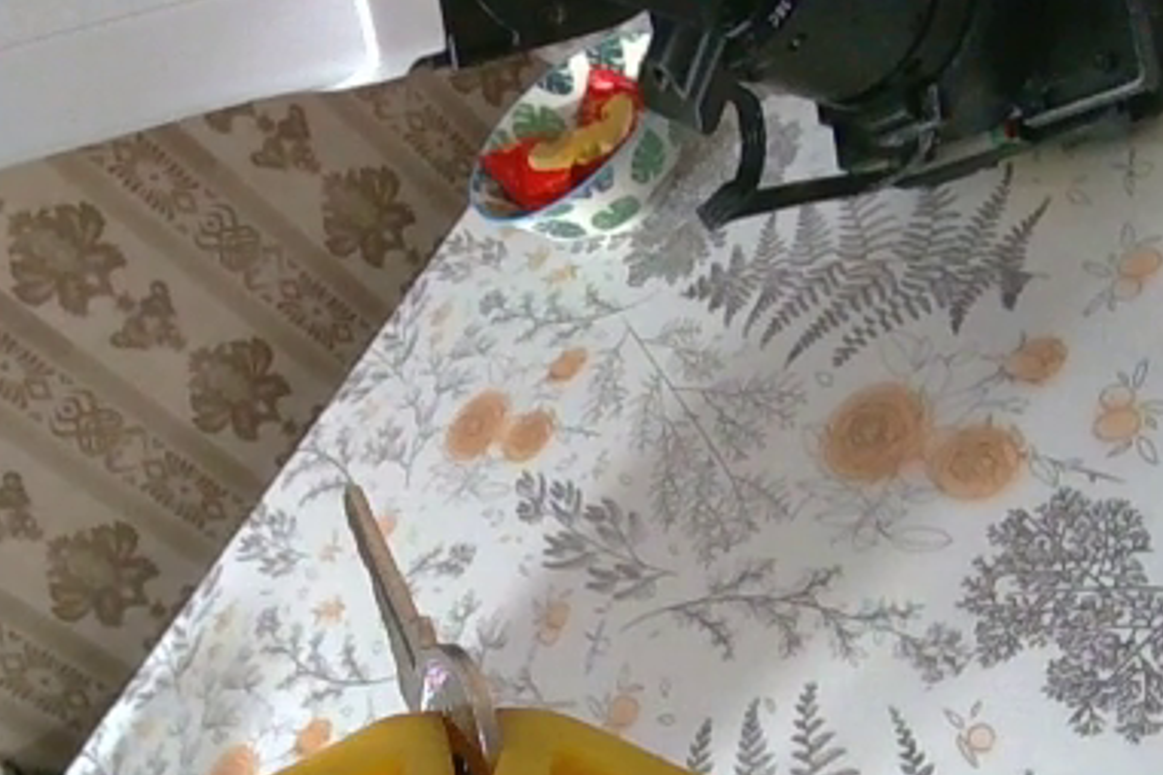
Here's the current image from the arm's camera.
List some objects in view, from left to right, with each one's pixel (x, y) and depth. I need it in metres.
1. red and yellow candy: [532, 172]; 0.587 m
2. patterned bowl: [624, 190]; 0.553 m

